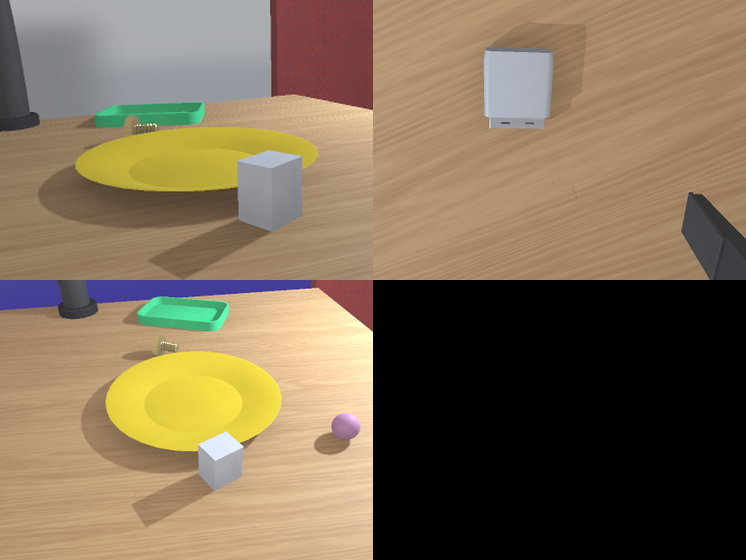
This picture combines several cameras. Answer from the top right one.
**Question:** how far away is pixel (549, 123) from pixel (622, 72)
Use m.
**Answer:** Estimated: 0.053 meters.

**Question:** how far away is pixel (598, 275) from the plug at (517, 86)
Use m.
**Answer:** Estimated: 0.171 meters.

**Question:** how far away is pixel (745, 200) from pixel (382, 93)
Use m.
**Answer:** Estimated: 0.257 meters.

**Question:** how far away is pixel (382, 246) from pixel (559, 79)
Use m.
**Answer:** Estimated: 0.171 meters.

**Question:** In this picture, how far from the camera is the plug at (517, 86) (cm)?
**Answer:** It's roughly 20.8 centimeters from the lens.

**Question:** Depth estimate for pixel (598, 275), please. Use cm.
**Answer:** About 29.6 centimeters.

